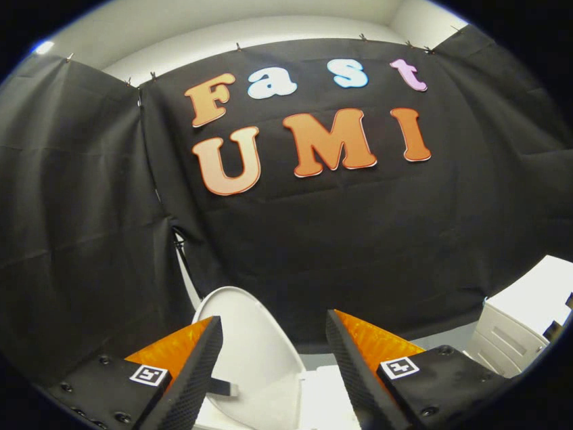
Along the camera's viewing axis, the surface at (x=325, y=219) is 104.9cm out.
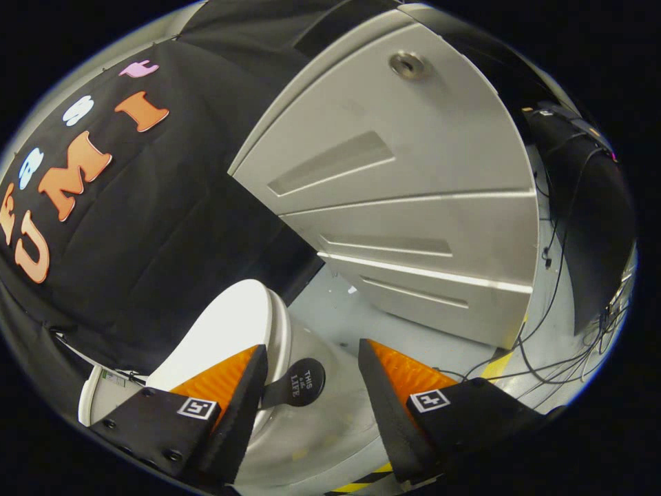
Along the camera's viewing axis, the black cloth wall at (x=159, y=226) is 77.2cm out.
